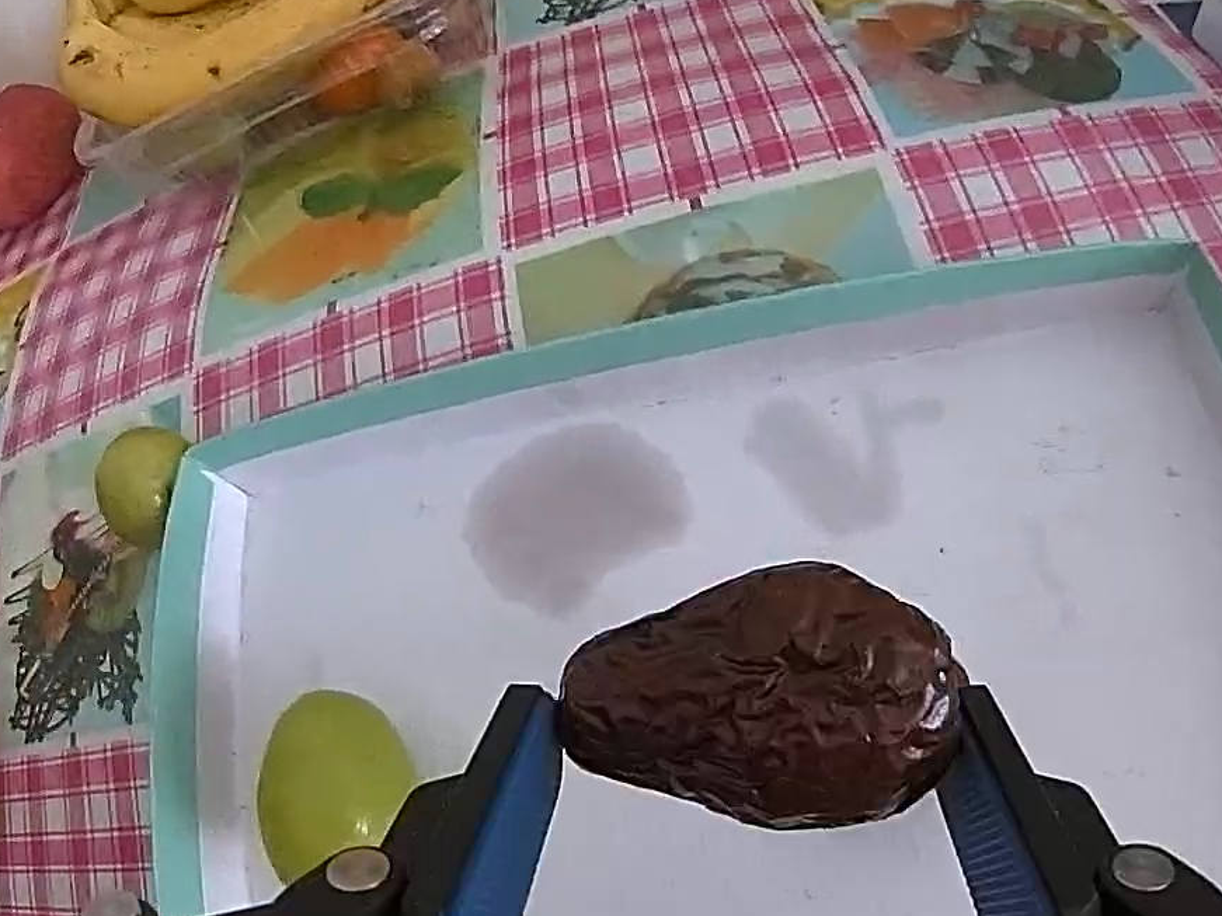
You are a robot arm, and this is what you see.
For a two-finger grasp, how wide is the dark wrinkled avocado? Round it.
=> About 3 centimetres.
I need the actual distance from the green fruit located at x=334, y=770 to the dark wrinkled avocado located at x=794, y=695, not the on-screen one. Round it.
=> About 12 centimetres.
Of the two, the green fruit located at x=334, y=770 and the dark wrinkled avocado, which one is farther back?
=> The green fruit.
